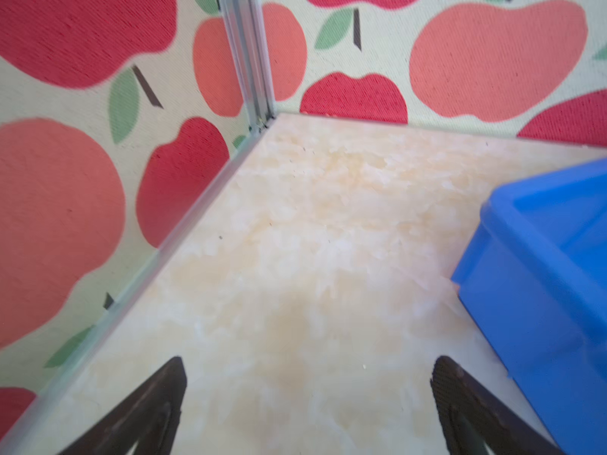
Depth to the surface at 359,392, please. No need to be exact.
17 cm from the camera.
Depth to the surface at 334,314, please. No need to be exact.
21 cm from the camera.
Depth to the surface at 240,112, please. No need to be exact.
44 cm from the camera.
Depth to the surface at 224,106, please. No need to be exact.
40 cm from the camera.
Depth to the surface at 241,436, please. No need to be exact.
16 cm from the camera.
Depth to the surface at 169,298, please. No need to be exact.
23 cm from the camera.
